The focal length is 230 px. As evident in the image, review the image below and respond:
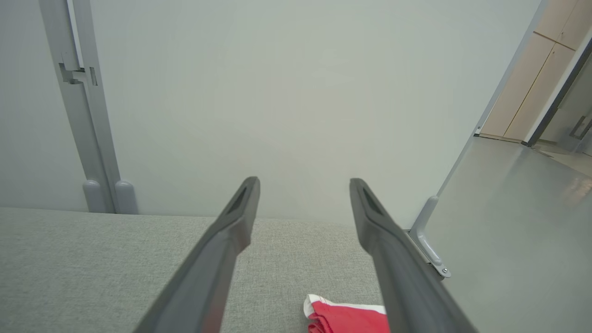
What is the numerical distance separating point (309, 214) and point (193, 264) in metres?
0.656

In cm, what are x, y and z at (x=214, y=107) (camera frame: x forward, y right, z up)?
(51.0, -18.1, 12.8)

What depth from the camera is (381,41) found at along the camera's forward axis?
0.516 meters

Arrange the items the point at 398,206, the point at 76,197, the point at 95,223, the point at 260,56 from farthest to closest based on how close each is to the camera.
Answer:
the point at 398,206 → the point at 76,197 → the point at 260,56 → the point at 95,223

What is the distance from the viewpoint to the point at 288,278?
0.268m

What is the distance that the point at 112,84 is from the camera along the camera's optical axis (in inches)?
17.67

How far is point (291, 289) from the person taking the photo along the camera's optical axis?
10.07 inches

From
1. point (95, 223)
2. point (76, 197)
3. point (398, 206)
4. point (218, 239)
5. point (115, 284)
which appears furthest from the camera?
point (398, 206)

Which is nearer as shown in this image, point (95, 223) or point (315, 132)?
point (95, 223)

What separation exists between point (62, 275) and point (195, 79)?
1.285ft

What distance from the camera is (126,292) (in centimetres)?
21.2

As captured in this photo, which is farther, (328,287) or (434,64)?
(434,64)

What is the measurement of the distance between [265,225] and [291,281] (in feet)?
0.343

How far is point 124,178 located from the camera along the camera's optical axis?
1.795 feet

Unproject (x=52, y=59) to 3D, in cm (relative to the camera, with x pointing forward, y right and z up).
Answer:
(40.8, -46.1, 20.1)

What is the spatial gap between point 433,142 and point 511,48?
12.26 inches

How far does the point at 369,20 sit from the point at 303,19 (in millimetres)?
147

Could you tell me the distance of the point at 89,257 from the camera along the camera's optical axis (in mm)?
238

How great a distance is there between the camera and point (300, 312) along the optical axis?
236 millimetres

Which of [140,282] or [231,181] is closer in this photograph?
[140,282]

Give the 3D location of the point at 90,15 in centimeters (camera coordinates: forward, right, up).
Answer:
(39.0, -36.9, 26.9)

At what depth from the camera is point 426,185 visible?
76.2 centimetres

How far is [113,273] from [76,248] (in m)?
0.065
